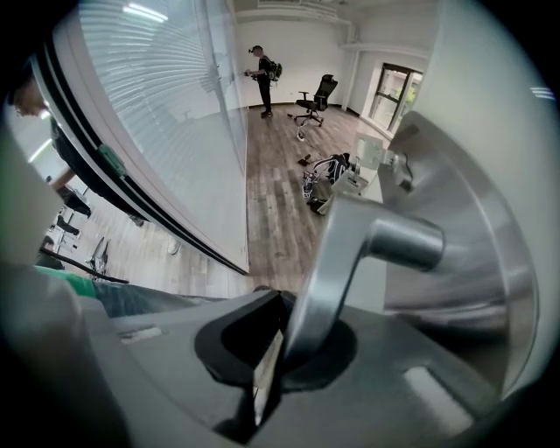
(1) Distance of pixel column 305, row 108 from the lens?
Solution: Looks like 301.7 cm.
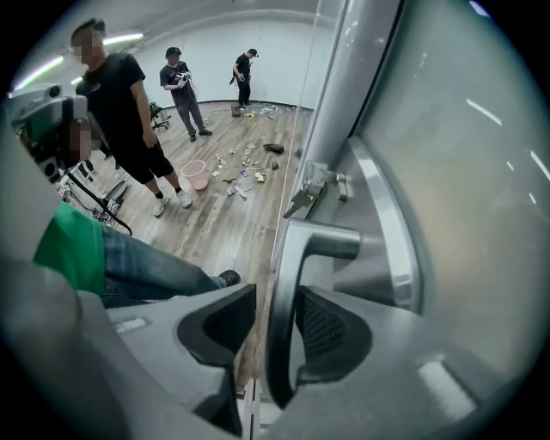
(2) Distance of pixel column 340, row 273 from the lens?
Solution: Looks like 11.0 cm.
